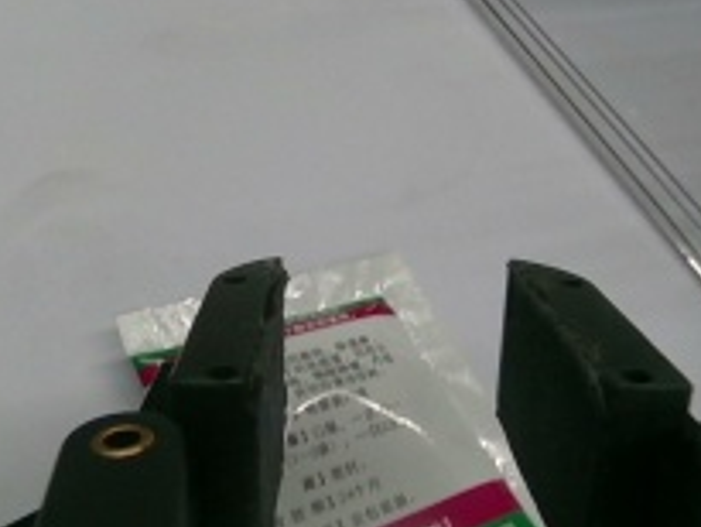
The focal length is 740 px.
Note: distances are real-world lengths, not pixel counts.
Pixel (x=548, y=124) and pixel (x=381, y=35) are 7 cm apart.
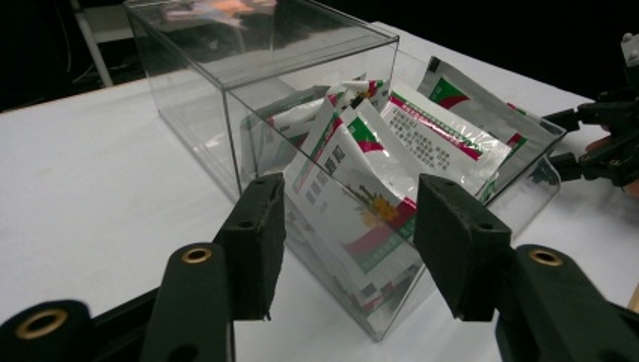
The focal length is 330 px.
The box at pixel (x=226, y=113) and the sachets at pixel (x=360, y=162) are 10 cm apart.
